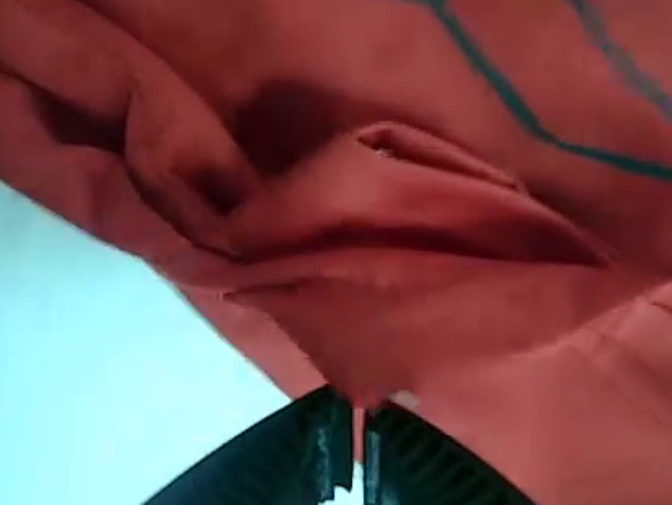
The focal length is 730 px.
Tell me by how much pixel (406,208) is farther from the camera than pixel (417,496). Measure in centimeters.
3.9 cm
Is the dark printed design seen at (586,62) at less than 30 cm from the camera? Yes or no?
yes
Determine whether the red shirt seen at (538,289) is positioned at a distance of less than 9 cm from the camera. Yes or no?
no
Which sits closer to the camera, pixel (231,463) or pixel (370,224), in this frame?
pixel (231,463)
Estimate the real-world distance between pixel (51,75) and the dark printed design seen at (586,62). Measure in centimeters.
9.8 cm
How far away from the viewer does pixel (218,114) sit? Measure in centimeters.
14.4 cm
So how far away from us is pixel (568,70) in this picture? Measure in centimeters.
13.4 cm
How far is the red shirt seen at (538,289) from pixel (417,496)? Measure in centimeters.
5.7 cm
